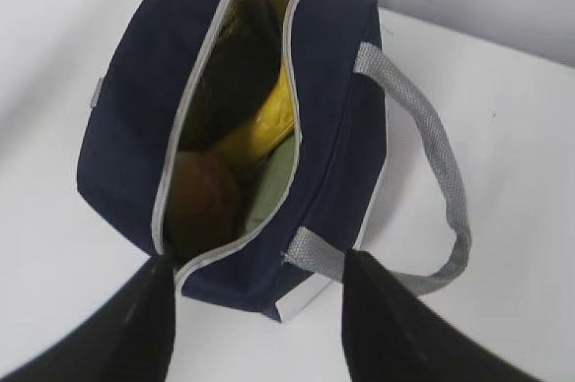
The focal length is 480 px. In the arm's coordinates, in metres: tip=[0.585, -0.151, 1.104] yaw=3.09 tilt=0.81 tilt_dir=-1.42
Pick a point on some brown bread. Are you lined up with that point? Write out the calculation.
Brown bread: pixel (205, 196)
Where the gripper would land if lowered straight down: (331, 343)
Offset right in the image ~ -0.093 m
Offset up in the image ~ 0.115 m
Image right, in the arm's axes = (cos(yaw), sin(yaw)) = (cos(3.09), sin(3.09)) = (-0.999, 0.052)
Image up, in the arm's axes = (-sin(yaw), cos(yaw)) = (-0.052, -0.999)
Move = offset right * image right + offset up * image up = -0.093 * (-0.999, 0.052) + 0.115 * (-0.052, -0.999) = (0.087, -0.120) m
Target = tip + move = (0.585, -0.151) + (0.087, -0.120) = (0.672, -0.271) m
Length of the move = sqrt(0.087**2 + (-0.120)**2) = 0.148 m
Lined up (within 0.02 m)? 0.148 >= 0.02, so no
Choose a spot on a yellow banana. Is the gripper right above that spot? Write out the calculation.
Yellow banana: pixel (265, 128)
Where the gripper would land if lowered straight down: (331, 343)
Offset right in the image ~ -0.042 m
Offset up in the image ~ 0.180 m
Image right, in the arm's axes = (cos(yaw), sin(yaw)) = (cos(3.09), sin(3.09)) = (-0.999, 0.052)
Image up, in the arm's axes = (-sin(yaw), cos(yaw)) = (-0.052, -0.999)
Move = offset right * image right + offset up * image up = -0.042 * (-0.999, 0.052) + 0.180 * (-0.052, -0.999) = (0.033, -0.182) m
Target = tip + move = (0.585, -0.151) + (0.033, -0.182) = (0.618, -0.333) m
Length of the move = sqrt(0.033**2 + (-0.182)**2) = 0.185 m
Lined up (within 0.02 m)? 0.185 >= 0.02, so no
